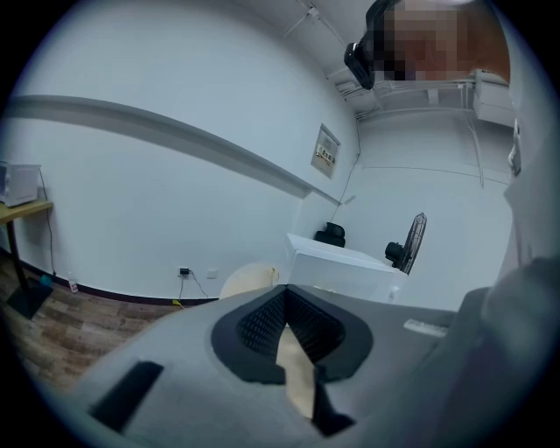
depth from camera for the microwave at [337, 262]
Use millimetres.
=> 335 millimetres.
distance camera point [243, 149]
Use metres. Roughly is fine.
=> 0.91 metres or so.
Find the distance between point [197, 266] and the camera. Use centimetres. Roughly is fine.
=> The camera is 100 centimetres from point [197, 266].
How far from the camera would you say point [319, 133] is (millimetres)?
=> 1355 millimetres, roughly.
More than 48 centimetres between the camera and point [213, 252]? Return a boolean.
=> True
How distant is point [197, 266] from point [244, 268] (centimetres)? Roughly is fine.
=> Straight line: 64 centimetres.
